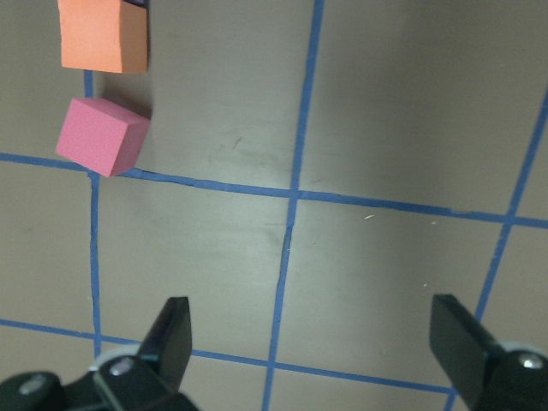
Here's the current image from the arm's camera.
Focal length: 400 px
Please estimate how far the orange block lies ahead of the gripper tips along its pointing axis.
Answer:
230 millimeters.
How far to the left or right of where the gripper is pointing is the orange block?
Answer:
Left: 175 millimeters.
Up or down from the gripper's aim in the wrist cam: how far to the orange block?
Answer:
Up: 148 millimeters.
